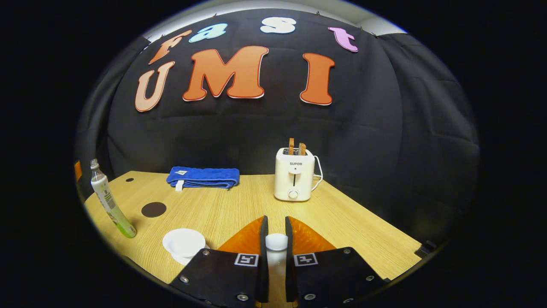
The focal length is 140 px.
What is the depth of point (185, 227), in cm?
25.3
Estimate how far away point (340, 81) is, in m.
0.542
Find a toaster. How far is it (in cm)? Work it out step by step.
Pixel: (295, 166)
Endpoints: (274, 173), (313, 175)
Size in pixels = √((313 - 274)² + (175 - 173)²) = 39 px
True size ≈ 12.3 cm
Depth = focal length · true size / size in pixels = 140 · 12.3 / 39 = 44.2 cm
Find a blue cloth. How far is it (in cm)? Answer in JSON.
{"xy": [210, 176], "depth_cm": 56.7}
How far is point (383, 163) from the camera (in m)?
0.570
